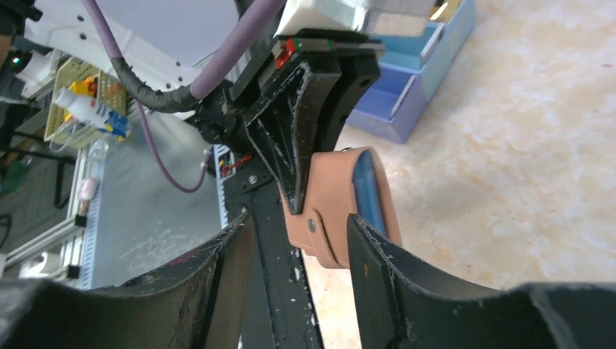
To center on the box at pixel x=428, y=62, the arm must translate right.
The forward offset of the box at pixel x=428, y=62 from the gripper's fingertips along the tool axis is 11.3 inches.
